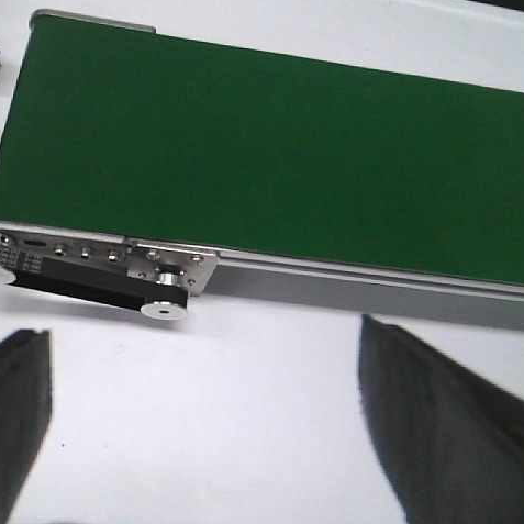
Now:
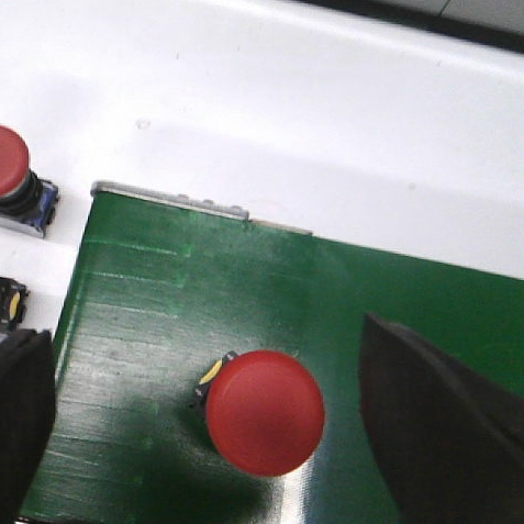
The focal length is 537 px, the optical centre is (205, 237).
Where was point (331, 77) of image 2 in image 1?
out of view
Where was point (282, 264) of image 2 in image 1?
[182, 61]
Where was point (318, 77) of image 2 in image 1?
out of view
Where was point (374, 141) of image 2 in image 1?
[248, 26]
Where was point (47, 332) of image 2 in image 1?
on the gripper
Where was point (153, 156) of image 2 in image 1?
hidden
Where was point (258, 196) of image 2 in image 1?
hidden
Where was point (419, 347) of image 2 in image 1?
on the gripper
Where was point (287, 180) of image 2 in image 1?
hidden
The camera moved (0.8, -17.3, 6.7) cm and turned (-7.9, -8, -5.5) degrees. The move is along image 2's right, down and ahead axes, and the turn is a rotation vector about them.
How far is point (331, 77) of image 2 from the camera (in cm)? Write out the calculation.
In image 1: out of view, so can't triangulate
Depth: about 37.4 cm
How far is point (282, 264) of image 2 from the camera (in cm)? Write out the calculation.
In image 1: (182, 61)
Lens distortion: small
Corrected for the turn = (182, 61) rotated by (7.9, 8, 5.5) degrees = (280, -25)
Disparity in y = -25 - 264 = -289 px
Pixels from centre = -25 - 237 = -262 px
Depth = (focal length * move down - pixels from centre * move ahead) / disparity = (537 * (-17.3) - (-262) * 6.7) / (-289) = (-9290.1 - (-1755.4)) / (-289) = -7534.7 / (-289) = 26.1 cm
